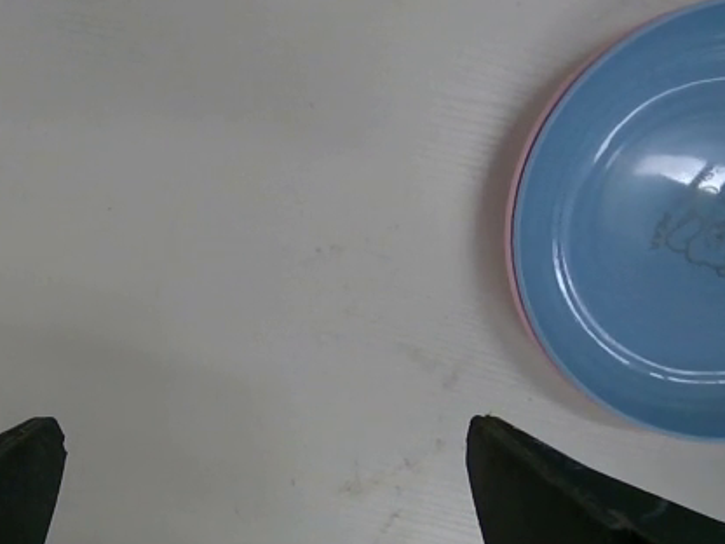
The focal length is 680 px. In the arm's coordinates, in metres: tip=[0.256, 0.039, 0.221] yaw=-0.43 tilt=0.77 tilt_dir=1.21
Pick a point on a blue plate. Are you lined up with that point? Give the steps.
Blue plate: pixel (677, 215)
Going straight down, the gripper lands at: (303, 337)
Offset right in the image ≈ 0.179 m
Offset up in the image ≈ 0.061 m
Image right, in the arm's axes = (cos(yaw), sin(yaw)) = (cos(-0.43), sin(-0.43)) = (0.909, -0.417)
Image up, in the arm's axes = (-sin(yaw), cos(yaw)) = (0.417, 0.909)
Move = offset right × image right + offset up × image up = 0.179 × (0.909, -0.417) + 0.061 × (0.417, 0.909) = (0.188, -0.019) m
Target = tip + move = (0.256, 0.039) + (0.188, -0.019) = (0.444, 0.020) m
Length of the move = √(0.188² + (-0.019)²) = 0.189 m
Lined up (within 0.02 m)? 0.189 ≥ 0.02, so no
